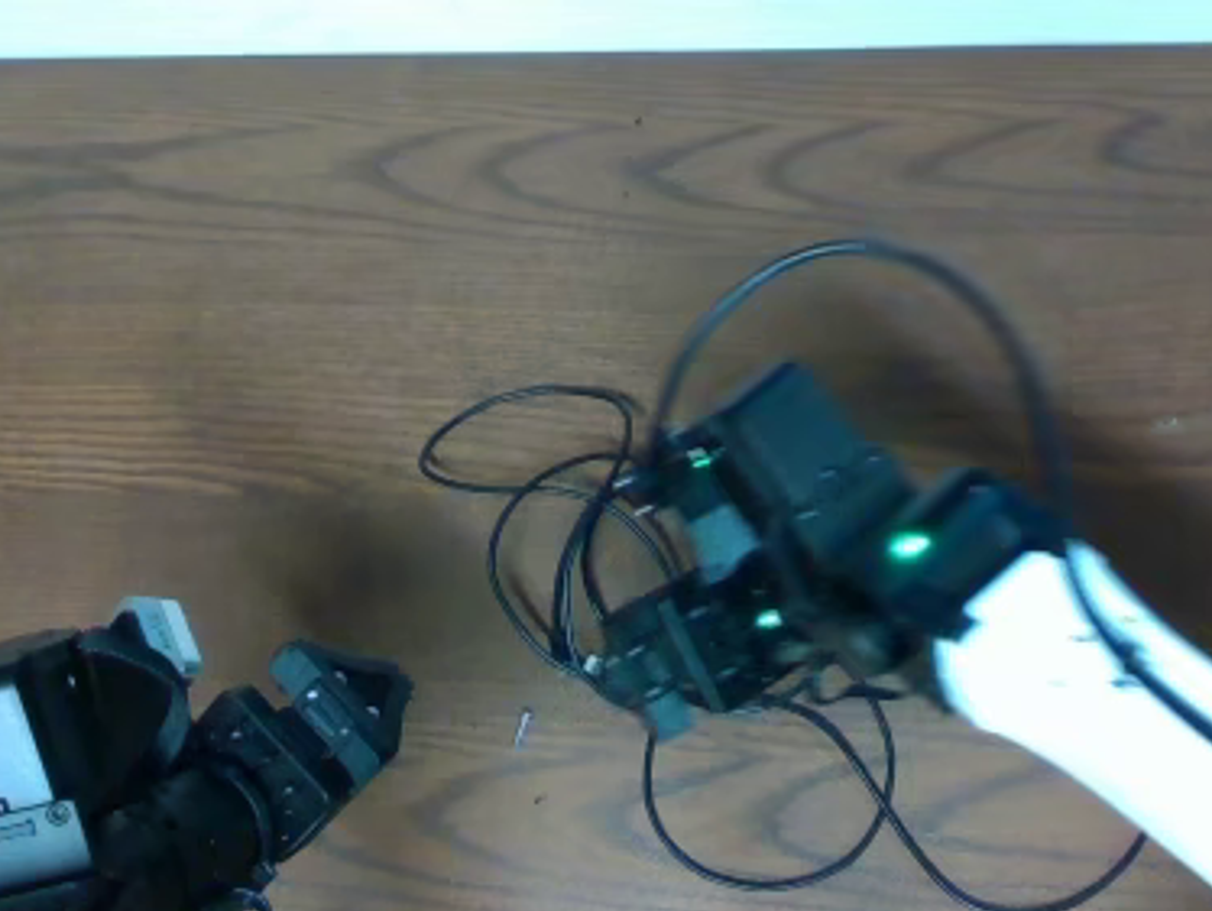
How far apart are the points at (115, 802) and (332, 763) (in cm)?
8.9
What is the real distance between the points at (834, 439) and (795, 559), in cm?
7.3
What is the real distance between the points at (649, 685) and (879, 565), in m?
0.182
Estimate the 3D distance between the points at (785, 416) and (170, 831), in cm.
28.7
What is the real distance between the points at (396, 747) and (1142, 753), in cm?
30.5
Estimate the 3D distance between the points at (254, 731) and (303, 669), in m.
0.033
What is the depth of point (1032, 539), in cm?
53.2
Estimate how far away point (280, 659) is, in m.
0.625
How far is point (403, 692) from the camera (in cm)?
67.8
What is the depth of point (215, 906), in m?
0.638
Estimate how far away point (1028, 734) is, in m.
0.531
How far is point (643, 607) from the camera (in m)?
0.701
